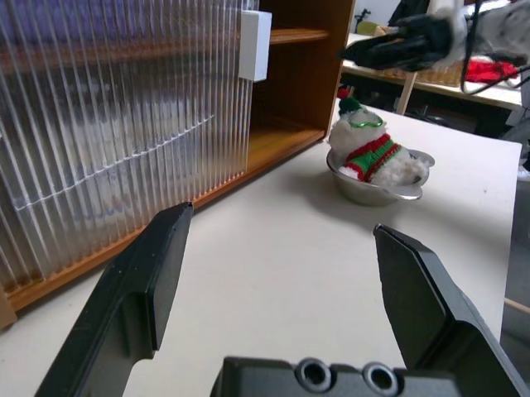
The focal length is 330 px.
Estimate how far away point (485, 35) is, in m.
0.353
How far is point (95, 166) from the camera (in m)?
0.227
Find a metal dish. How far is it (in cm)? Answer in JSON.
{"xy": [363, 193], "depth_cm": 37.2}
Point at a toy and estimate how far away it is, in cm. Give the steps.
Position in the image: (376, 160)
Endpoints: (345, 174), (387, 133)
Size in the image = √((387 - 345)² + (174 - 133)²) = 59 px
Physical size ≈ 6.9 cm
Distance from the camera = focal length × physical size / size in the image = 330 × 6.9 / 59 = 38.6 cm
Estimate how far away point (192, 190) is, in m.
0.320
